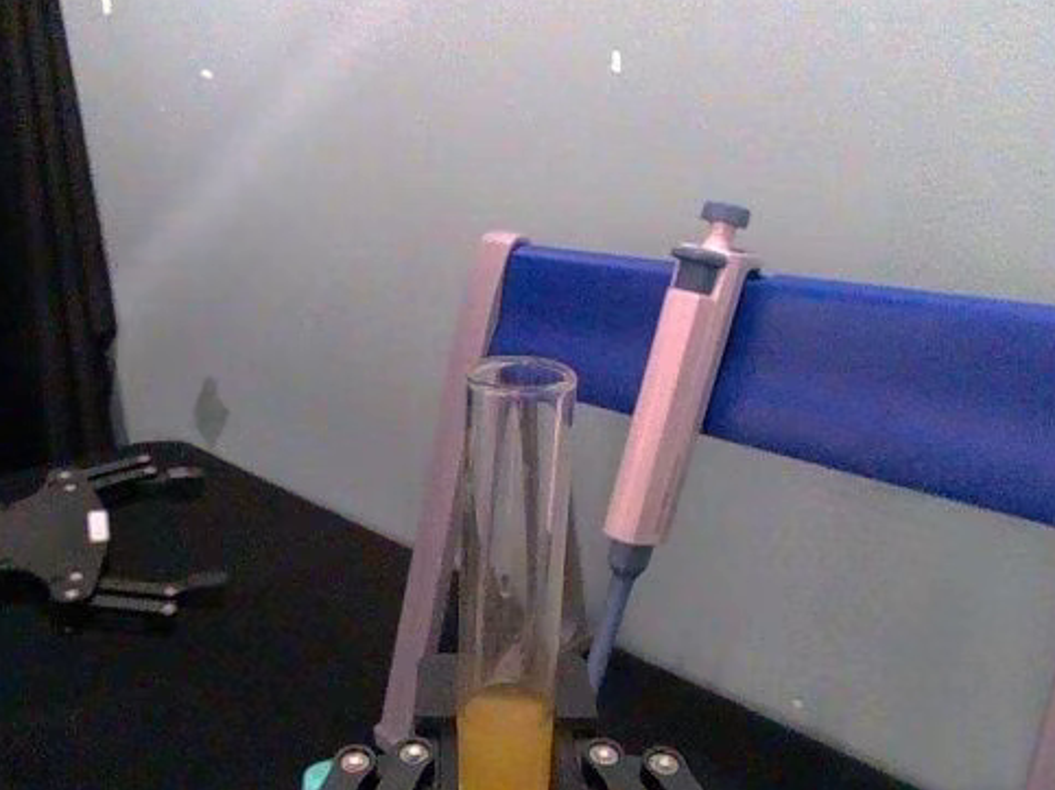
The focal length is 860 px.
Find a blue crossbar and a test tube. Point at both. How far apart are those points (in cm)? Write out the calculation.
Blue crossbar: at (984, 402), depth ≈ 27.6 cm
Test tube: at (518, 396), depth ≈ 11.6 cm
Offset across the image ≈ 16.1 cm
Depth offset = 27.6 − 11.6 = 16.0 cm
Distance = √(offset across the image² + depth offset²) = √(16.1² + 16.0²) = 22.7 cm
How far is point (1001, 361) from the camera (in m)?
0.273
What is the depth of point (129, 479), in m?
0.450
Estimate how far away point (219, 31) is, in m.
0.736
